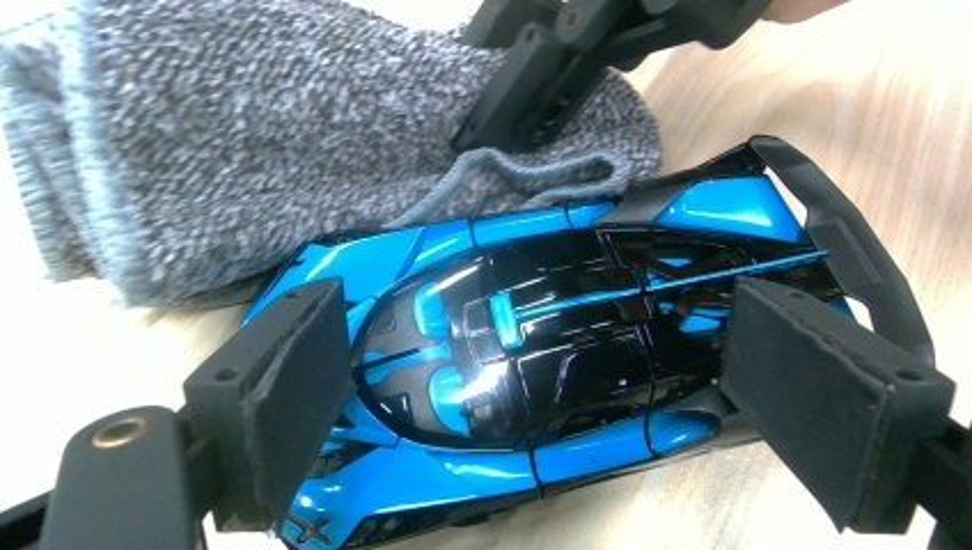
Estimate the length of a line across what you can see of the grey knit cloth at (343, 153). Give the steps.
Physical span ≈ 14.8 cm
Edges: (10, 153), (659, 153)
Span in pixels = 659 − 10 = 649 px
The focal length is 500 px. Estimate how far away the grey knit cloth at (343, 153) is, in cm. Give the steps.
Distance from the camera = focal length × physical span / span in pixels = 500 × 14.8 / 649 = 11.4 cm
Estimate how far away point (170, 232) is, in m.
0.101
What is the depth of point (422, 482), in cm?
9.3
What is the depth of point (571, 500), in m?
0.115
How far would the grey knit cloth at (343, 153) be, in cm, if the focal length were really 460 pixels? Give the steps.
Distance from the camera = focal length × physical span / span in pixels = 460 × 14.8 / 649 = 10.5 cm
